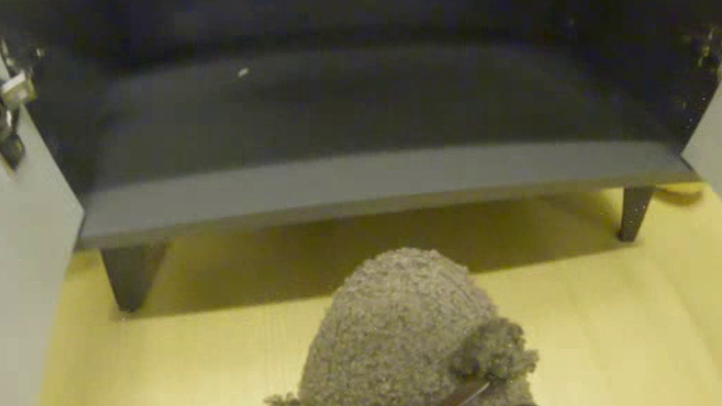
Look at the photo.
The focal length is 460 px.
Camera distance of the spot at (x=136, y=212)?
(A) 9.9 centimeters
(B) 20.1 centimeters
B

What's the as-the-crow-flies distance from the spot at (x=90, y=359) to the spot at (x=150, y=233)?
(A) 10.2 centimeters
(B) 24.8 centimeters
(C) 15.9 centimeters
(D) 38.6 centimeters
A

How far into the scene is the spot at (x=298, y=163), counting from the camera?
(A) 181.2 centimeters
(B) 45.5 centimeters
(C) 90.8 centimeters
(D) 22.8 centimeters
D

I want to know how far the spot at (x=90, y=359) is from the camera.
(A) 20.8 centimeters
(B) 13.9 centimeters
A

